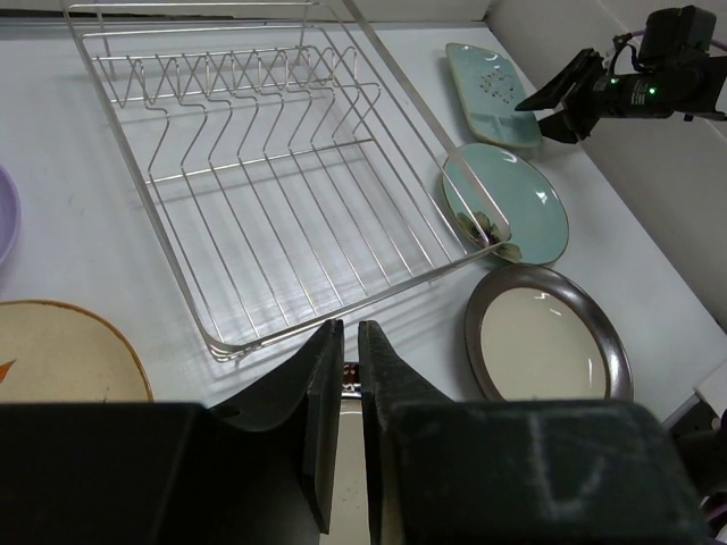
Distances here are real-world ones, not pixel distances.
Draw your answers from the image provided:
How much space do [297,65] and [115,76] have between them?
0.228 meters

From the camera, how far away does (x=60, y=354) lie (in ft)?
1.145

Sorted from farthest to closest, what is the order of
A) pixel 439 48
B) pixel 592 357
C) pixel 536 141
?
1. pixel 439 48
2. pixel 536 141
3. pixel 592 357

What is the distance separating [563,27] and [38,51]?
2.573 ft

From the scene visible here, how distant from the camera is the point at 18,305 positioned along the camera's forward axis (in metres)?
0.342

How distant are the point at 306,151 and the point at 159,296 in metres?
0.249

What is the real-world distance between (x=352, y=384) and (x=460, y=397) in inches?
4.94

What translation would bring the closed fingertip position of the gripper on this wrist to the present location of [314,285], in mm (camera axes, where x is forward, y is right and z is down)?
(312, -49, -9)

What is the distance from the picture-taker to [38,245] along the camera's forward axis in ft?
1.272

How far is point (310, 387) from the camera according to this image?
8.8cm

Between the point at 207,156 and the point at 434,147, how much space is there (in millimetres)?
309

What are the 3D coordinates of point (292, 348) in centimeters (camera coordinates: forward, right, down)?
(42.4, -7.1, 6.6)

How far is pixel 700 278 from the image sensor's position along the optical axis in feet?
2.306

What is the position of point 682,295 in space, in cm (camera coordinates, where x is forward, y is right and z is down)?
(67.0, 48.0, 2.6)

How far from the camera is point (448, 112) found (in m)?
0.674

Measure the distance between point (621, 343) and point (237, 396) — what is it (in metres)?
0.561

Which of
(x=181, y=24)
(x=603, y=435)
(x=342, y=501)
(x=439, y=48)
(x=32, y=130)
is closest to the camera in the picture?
(x=603, y=435)

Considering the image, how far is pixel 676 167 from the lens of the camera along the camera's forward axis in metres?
0.690

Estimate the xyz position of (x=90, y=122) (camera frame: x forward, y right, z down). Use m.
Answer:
(0.461, -0.290, -0.164)

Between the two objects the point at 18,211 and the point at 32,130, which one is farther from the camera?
the point at 32,130

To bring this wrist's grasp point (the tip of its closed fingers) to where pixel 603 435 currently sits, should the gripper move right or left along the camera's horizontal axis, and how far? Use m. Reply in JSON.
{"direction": "right", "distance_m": 0.023}

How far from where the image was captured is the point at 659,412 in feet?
1.780

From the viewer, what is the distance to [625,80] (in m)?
0.565

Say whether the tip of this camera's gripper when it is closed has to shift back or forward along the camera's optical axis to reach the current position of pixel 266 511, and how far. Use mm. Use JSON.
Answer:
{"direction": "back", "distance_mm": 90}

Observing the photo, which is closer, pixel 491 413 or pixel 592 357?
pixel 491 413

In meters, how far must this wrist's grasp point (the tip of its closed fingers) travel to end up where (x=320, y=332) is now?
0.022

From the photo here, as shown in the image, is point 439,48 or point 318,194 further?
point 439,48
